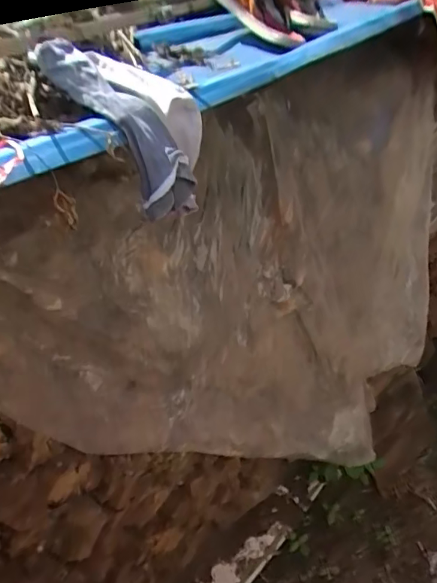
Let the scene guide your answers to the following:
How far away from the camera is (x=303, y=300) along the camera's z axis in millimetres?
945

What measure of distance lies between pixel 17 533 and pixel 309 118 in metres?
0.82

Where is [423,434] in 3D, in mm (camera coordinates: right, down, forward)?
(688, 481, 1535)

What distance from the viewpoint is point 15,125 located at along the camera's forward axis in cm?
39.3

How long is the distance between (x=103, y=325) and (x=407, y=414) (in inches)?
48.49

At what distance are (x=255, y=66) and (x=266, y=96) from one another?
0.525 ft

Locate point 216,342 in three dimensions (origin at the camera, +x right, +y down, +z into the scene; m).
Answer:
(-0.003, 0.080, 0.726)

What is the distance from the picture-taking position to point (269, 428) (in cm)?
91.5

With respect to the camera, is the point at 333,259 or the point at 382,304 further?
the point at 382,304

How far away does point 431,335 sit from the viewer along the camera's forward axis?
187.5cm

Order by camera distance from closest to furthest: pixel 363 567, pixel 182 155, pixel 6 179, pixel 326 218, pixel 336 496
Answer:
1. pixel 6 179
2. pixel 182 155
3. pixel 326 218
4. pixel 363 567
5. pixel 336 496

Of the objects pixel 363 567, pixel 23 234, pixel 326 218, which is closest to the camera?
pixel 23 234

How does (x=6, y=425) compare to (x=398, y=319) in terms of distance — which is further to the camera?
(x=398, y=319)

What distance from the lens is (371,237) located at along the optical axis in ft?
3.38

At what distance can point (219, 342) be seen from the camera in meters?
0.73

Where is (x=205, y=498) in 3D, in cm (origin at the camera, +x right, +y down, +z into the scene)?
(-3.0, 48.6, 107.1)

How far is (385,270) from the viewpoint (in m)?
1.08

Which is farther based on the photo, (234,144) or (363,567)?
(363,567)

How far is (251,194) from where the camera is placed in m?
0.78

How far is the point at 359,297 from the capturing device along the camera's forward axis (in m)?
1.03

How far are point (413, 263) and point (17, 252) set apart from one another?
928 millimetres

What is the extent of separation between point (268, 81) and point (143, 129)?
0.743 ft

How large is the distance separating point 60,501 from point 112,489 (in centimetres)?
10.2
